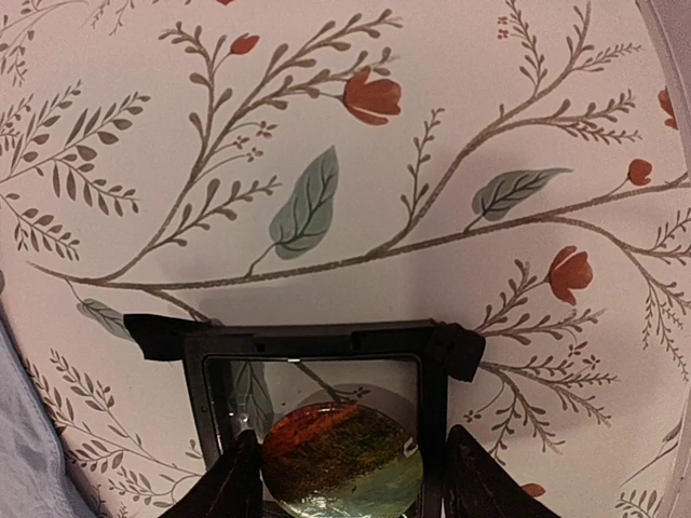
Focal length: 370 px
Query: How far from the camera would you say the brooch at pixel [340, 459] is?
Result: Around 8.1 cm.
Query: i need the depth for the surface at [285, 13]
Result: Around 9.3 cm.
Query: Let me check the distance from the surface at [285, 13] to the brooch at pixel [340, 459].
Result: Around 12.4 cm.
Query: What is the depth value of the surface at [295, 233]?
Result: Around 9.6 cm.
